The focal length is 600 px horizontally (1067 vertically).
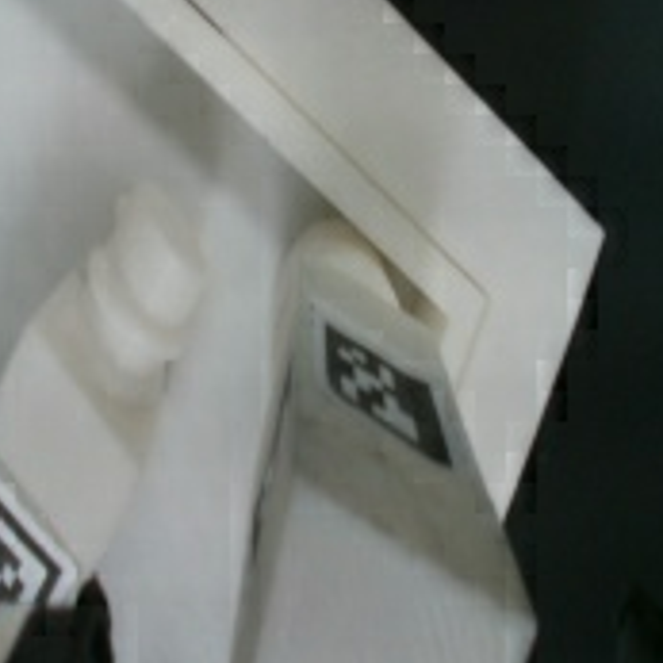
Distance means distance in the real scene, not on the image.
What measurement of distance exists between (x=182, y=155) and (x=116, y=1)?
0.025 meters

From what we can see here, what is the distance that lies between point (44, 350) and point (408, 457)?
3.36 inches

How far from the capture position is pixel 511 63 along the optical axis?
161 mm

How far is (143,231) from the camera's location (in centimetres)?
13.3

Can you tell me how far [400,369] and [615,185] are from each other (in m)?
0.095

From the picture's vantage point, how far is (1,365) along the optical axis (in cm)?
15.8

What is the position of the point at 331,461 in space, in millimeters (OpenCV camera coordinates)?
(0, 9, 73)

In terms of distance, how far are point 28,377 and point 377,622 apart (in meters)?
0.092

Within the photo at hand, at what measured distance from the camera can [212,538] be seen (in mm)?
169

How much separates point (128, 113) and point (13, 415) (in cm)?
5.0

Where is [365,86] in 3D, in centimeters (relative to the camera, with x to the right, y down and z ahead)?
(0.7, -3.0, 13.1)

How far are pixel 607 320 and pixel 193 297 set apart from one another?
0.116 meters

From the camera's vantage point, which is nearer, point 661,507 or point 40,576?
point 40,576

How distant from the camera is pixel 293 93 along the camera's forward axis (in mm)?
130

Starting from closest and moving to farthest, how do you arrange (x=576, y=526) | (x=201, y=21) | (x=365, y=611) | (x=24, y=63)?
(x=365, y=611)
(x=201, y=21)
(x=24, y=63)
(x=576, y=526)

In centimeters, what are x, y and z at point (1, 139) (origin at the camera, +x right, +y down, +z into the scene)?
(-8.2, -2.7, 15.0)

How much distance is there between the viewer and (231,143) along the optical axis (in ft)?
0.510

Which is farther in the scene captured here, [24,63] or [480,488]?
[24,63]

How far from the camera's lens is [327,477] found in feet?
0.231

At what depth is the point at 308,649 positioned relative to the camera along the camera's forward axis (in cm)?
7.0

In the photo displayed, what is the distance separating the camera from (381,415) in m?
0.090

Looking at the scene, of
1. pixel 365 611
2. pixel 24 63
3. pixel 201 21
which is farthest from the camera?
pixel 24 63

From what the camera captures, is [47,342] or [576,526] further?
[576,526]
